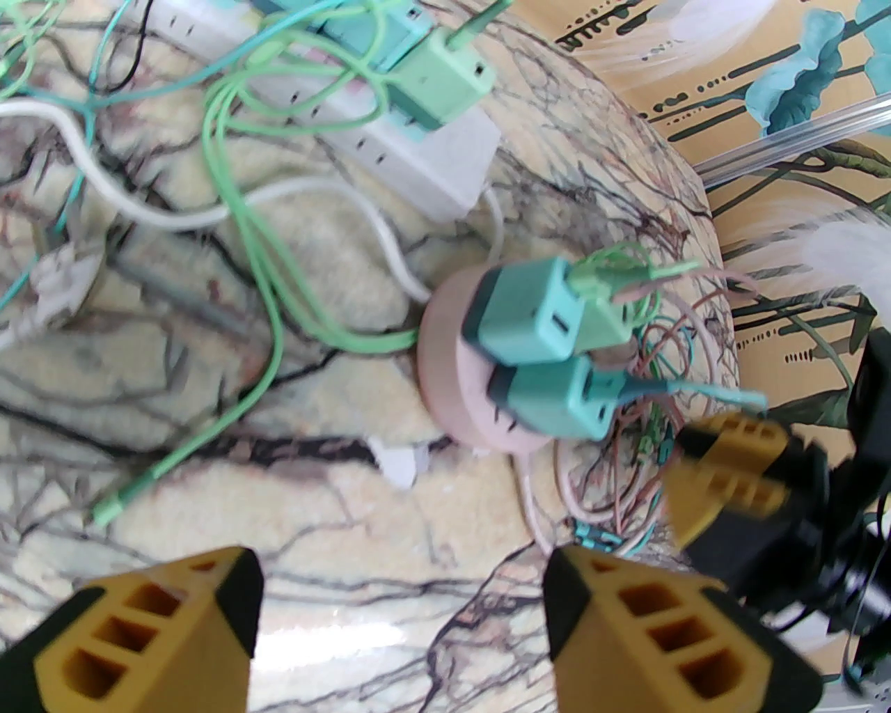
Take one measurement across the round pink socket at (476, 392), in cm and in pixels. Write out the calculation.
Physical size ≈ 8.5 cm
Opposite edges: (439, 286), (497, 452)
Size in the image = sqrt((497 - 439)^2 + (452 - 286)^2) = 176 px
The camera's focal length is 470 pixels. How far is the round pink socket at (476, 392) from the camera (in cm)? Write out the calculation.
Depth = focal length * physical size / size in the image = 470 * 8.5 / 176 = 22.7 cm
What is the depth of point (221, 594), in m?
0.069
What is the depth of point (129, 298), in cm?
16.1
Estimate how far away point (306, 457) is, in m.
0.193
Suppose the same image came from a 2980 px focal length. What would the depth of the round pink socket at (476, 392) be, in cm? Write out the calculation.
Depth = focal length * physical size / size in the image = 2980 * 8.5 / 176 = 143.9 cm
